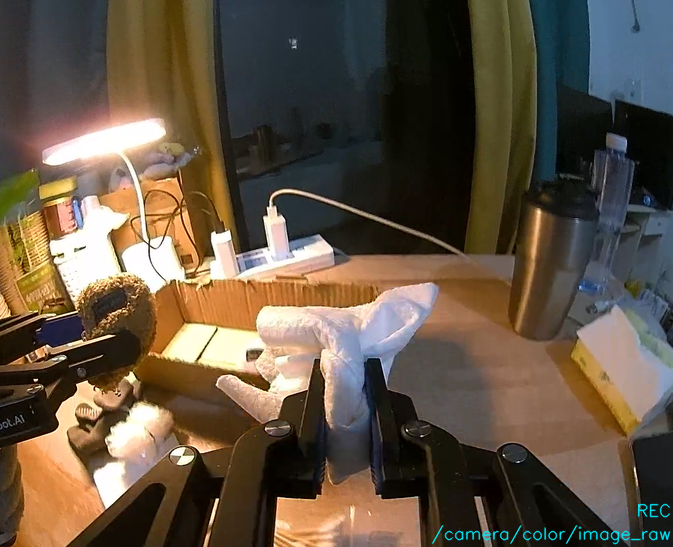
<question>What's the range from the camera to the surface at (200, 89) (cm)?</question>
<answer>45.2cm</answer>
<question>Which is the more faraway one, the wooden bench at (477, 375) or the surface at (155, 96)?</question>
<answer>the surface at (155, 96)</answer>
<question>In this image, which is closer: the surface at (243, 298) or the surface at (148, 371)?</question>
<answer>the surface at (148, 371)</answer>
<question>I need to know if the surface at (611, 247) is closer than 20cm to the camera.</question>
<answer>no</answer>
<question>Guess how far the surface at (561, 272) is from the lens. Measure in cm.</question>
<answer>25.1cm</answer>
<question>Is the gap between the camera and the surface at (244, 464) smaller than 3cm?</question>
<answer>no</answer>
